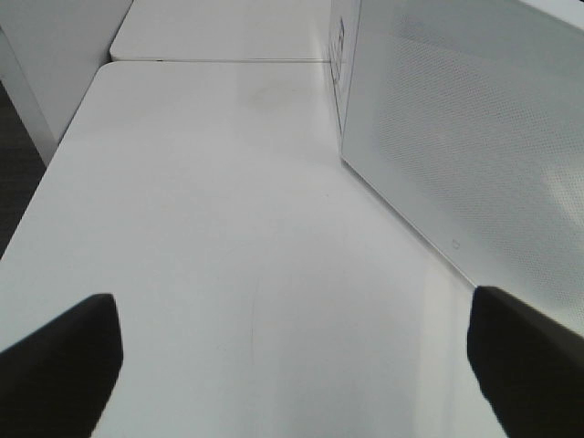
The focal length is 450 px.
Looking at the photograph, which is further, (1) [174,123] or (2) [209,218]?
(1) [174,123]

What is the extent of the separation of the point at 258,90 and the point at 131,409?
0.432 m

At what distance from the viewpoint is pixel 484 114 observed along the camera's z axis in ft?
1.090

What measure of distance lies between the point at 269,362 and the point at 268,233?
135mm

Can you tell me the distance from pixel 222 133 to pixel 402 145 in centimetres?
24.1

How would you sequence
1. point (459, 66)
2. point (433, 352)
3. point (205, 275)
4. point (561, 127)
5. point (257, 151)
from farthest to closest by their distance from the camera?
point (257, 151) → point (205, 275) → point (433, 352) → point (459, 66) → point (561, 127)

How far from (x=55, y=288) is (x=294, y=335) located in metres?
0.223

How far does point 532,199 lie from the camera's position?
324 mm

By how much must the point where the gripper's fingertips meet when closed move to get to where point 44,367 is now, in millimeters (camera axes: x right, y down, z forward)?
(-46, 0, -35)

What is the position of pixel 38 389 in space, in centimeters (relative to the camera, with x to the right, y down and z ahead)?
(-4.7, 3.5, 8.4)

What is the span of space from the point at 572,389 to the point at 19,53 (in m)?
0.549

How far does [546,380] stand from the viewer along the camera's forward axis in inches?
3.50

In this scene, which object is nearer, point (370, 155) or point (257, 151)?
point (370, 155)

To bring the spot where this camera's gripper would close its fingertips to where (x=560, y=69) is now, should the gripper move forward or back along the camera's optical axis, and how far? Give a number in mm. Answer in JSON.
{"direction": "forward", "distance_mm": 151}

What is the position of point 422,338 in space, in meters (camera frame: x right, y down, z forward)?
(0.113, 0.118, 0.385)

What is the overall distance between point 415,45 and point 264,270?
24.0 centimetres

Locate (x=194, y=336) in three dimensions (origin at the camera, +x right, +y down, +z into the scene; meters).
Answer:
(-0.081, 0.117, 0.385)

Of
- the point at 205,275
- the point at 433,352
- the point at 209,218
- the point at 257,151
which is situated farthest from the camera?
the point at 257,151

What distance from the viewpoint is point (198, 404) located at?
348 mm

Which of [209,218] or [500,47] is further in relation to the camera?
[209,218]

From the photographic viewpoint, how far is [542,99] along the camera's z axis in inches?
11.40

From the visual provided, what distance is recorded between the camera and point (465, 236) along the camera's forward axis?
40.3 cm

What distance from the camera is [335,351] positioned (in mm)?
376

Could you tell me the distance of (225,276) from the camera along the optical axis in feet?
1.393

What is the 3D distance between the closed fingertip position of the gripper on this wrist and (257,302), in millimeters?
294

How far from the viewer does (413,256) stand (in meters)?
0.443

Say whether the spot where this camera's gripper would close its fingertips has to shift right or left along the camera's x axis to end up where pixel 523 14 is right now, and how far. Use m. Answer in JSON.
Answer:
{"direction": "right", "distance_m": 0.142}
